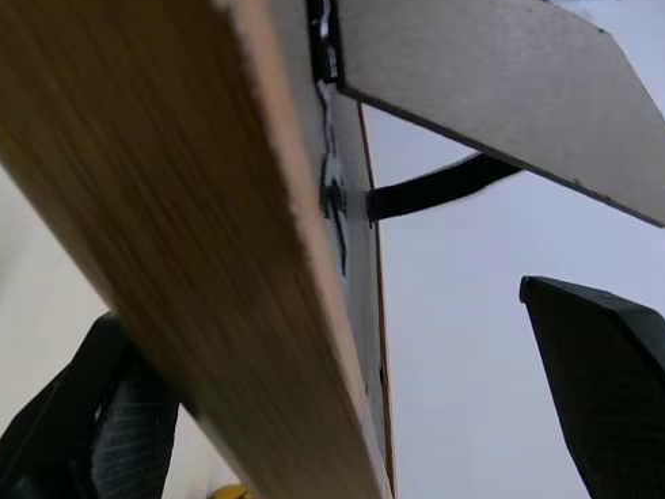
[request] What is the true 3D distance from the spot at pixel (219, 334) to the spot at pixel (240, 463)?
[reply] Approx. 28 mm
[request] dist the spot at pixel (580, 360) to the spot at pixel (109, 380)?
[reply] Approx. 68 mm
[request] does the spot at pixel (580, 360) exceed 200 mm in distance from the camera
[reply] No
[request] Determine whether the spot at pixel (662, 355) is positioned at a distance of less than 37 mm from the camera.
[reply] No
[request] Compute the depth of the spot at pixel (240, 463) in camera coordinates.
[reply] Approx. 81 mm
[request] Quick one: depth of the spot at pixel (109, 380)?
[reply] Approx. 64 mm
[request] what is distance of the spot at pixel (574, 309) to the camera
[reply] Approx. 86 mm
[request] What's the distance to the spot at pixel (219, 334) from the camera position?
[reply] Approx. 65 mm
